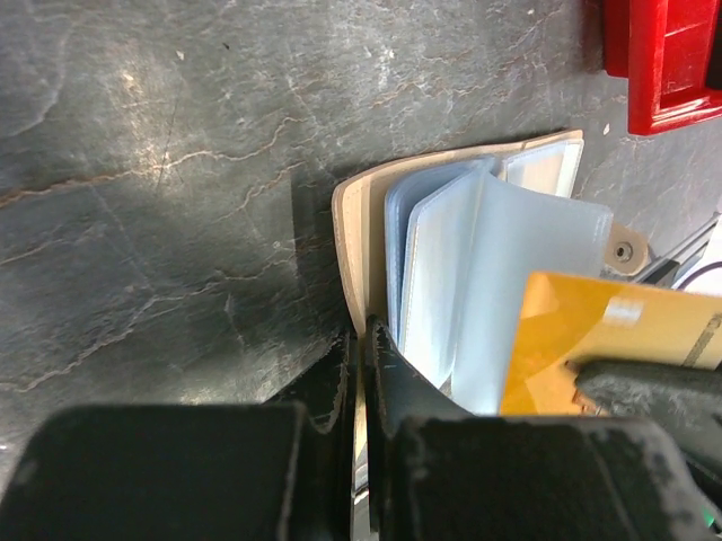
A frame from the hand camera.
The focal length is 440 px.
Input: closer to camera: the orange credit card near (565, 337) or the surface at (29, 392)? Return JSON.
Output: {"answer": "surface at (29, 392)"}
Input: closer to camera: the surface at (97, 96) or the surface at (460, 204)? Return JSON.
Output: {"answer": "surface at (97, 96)"}
Input: closer to camera: the surface at (296, 266) or the surface at (675, 133)? Return JSON.
Output: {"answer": "surface at (296, 266)"}
Input: closer to camera: the surface at (144, 126) or the surface at (253, 177)? Return JSON.
Output: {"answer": "surface at (144, 126)"}
Input: So how far is the surface at (675, 133) from the orange credit card near (565, 337)? I need it in cm. Return JSON.
Output: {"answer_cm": 29.2}
Input: I need the actual distance from the surface at (97, 96) to the surface at (460, 204), not the on-screen one. I need it in cm. Return JSON.
Output: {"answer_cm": 10.3}
